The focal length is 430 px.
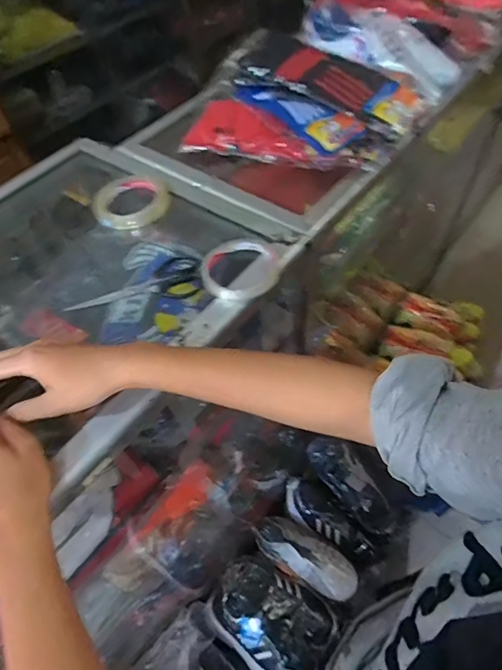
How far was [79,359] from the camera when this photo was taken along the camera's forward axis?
35.9cm

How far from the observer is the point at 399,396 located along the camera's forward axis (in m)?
0.31

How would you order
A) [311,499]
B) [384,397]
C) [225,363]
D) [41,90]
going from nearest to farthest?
[384,397] < [225,363] < [311,499] < [41,90]

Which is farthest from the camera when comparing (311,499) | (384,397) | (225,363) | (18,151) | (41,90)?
(41,90)

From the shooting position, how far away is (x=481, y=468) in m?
0.26

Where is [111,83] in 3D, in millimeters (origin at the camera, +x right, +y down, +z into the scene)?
(-647, -1163, 1983)

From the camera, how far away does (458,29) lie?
2.538 ft

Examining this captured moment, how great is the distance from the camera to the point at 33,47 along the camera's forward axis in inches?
60.73

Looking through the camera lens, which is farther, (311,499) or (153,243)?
(311,499)

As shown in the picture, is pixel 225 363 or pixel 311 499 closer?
pixel 225 363

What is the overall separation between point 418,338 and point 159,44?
169.3 centimetres

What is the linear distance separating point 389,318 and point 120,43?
1.66 metres

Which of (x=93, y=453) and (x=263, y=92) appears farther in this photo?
(x=263, y=92)

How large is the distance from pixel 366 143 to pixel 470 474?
1.644ft

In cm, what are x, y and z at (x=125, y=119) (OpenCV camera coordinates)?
(-62.8, -107.5, 214.3)

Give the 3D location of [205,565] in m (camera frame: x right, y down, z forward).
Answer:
(-0.105, 0.527, 0.980)

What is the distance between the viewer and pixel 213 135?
64.4 centimetres

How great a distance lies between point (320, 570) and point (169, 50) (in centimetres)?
210.8

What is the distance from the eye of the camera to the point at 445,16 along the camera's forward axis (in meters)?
0.76

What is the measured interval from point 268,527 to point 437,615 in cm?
82.9

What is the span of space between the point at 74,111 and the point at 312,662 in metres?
1.96

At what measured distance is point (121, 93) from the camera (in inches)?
80.54

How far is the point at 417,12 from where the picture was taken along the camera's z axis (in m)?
0.77
